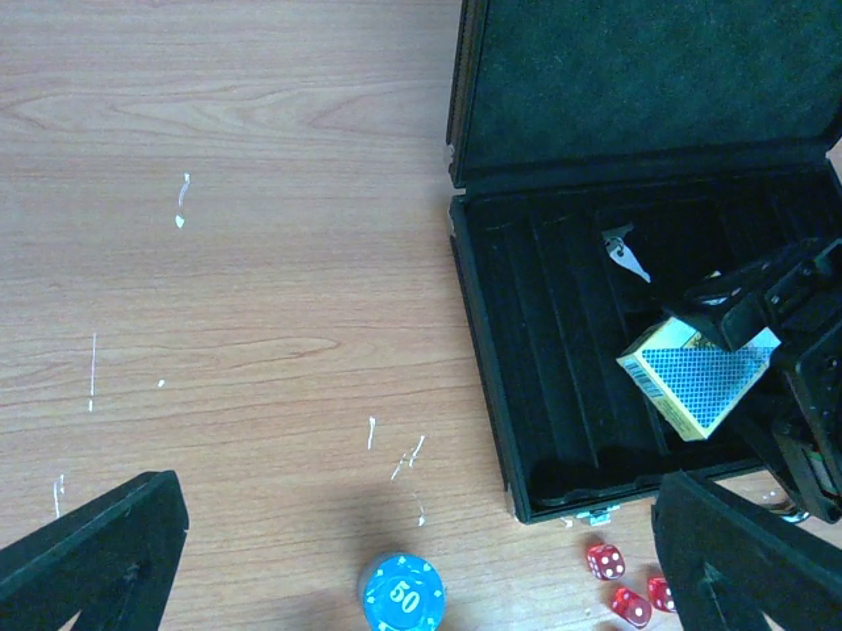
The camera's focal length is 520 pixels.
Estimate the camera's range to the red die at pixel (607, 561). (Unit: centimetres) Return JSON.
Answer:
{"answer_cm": 29.6}
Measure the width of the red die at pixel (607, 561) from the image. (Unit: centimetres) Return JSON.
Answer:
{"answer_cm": 2.0}
